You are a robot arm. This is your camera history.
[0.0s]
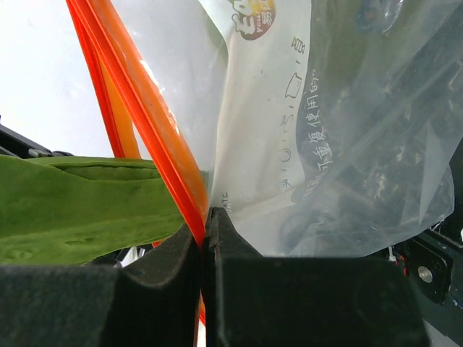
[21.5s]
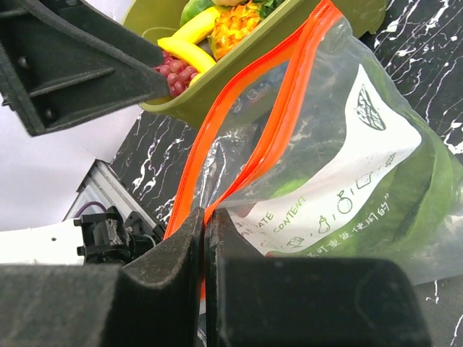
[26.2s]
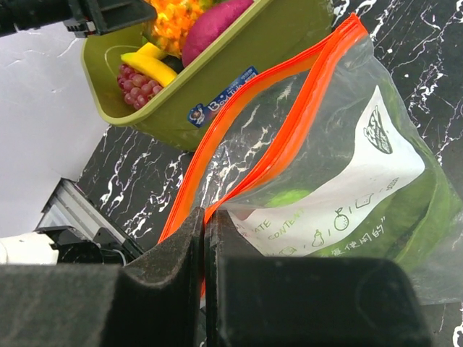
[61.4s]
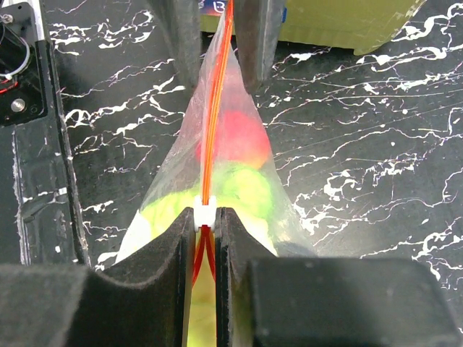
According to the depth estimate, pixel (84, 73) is 0.449 meters from the camera.
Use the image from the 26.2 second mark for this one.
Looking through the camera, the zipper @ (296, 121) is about 0.139 meters away.
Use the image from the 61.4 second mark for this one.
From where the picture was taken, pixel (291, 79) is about 0.431 meters away.
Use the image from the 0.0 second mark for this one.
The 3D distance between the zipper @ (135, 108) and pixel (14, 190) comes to 0.103 meters.
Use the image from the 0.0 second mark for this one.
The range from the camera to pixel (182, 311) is 0.075 meters.
